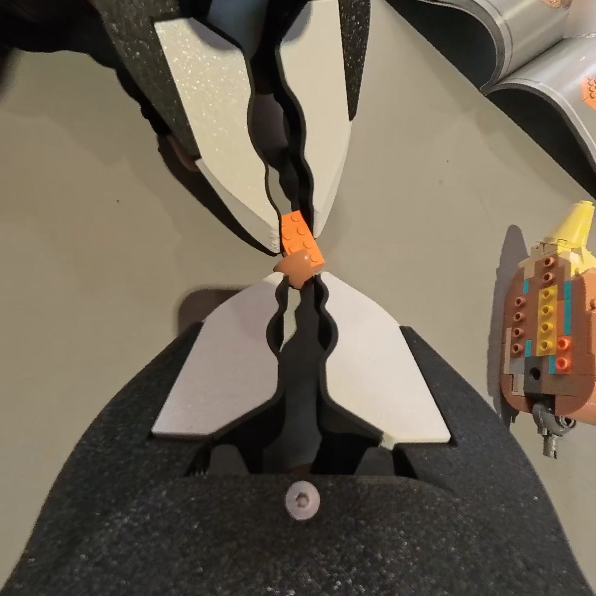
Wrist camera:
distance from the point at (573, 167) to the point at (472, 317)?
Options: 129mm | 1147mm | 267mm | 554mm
129mm
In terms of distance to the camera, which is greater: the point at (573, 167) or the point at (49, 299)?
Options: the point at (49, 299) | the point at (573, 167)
the point at (573, 167)
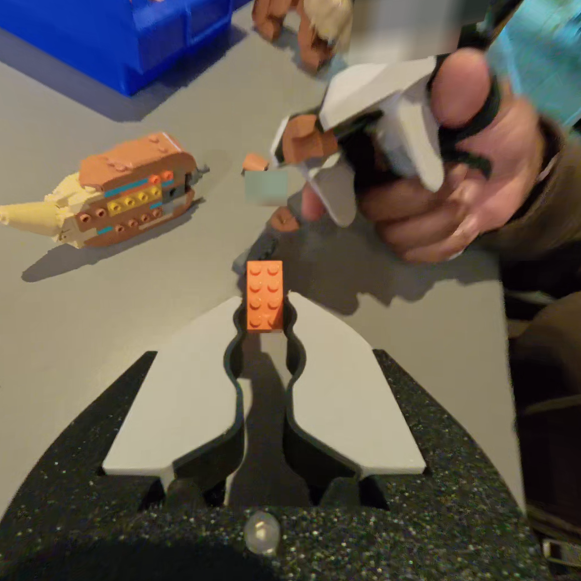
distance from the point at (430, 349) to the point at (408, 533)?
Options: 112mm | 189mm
189mm
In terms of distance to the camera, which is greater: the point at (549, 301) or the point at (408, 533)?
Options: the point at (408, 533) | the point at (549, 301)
the point at (549, 301)
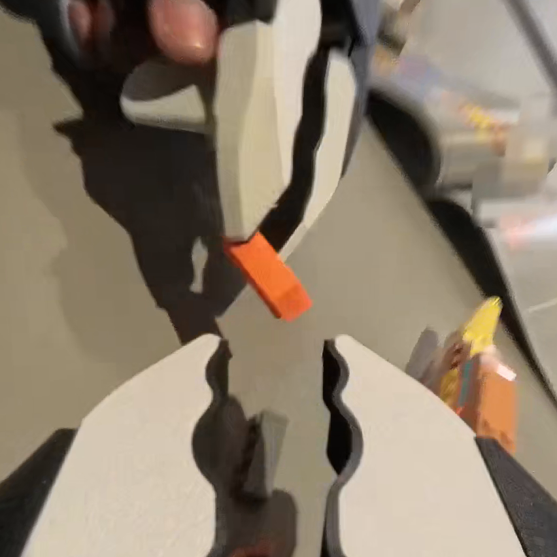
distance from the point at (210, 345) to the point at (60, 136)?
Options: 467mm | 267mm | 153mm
153mm
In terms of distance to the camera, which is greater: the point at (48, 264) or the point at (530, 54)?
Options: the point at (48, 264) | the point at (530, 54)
the point at (530, 54)
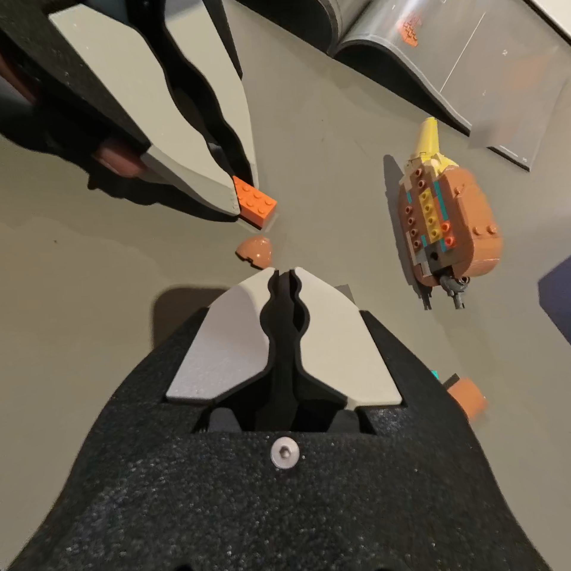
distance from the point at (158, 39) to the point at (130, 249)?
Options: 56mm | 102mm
102mm
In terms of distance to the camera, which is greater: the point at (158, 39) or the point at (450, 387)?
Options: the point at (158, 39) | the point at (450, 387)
the point at (450, 387)
